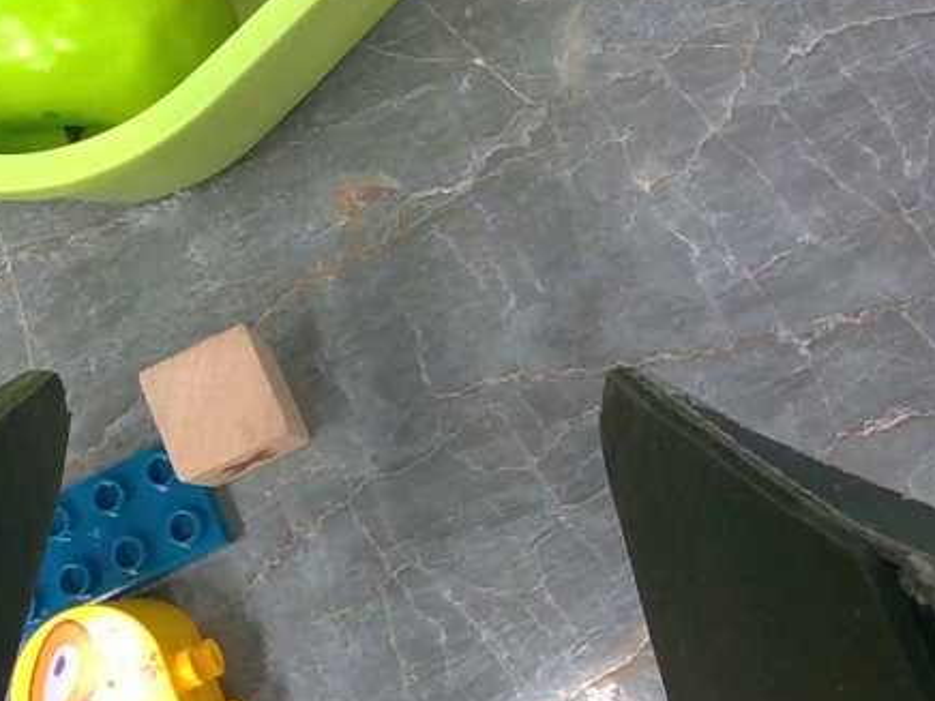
Dragging the blue block at pixel (140, 524) to the right in the image: toward the centre or away from the centre?
Answer:
toward the centre
If you read the photo like a line of Hebrew text, does the wooden cube at pixel (215, 391) come after or before the middle?
Answer:
after
